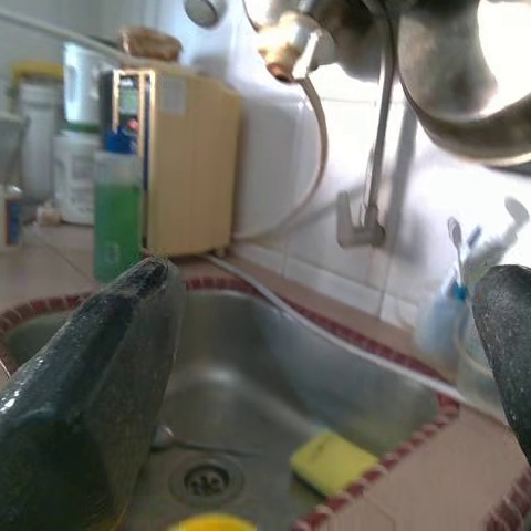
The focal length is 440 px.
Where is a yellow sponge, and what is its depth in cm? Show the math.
Position in the image: (328, 461)
Edges: (305, 481), (352, 445)
Size in the image = √((352 − 305)² + (481 − 445)²) = 59 px
Physical size ≈ 6.9 cm
Distance = focal length × physical size / size in the image = 440 × 6.9 / 59 = 51.5 cm
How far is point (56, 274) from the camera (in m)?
0.619
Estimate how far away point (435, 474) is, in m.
0.321
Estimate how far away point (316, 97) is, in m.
0.484
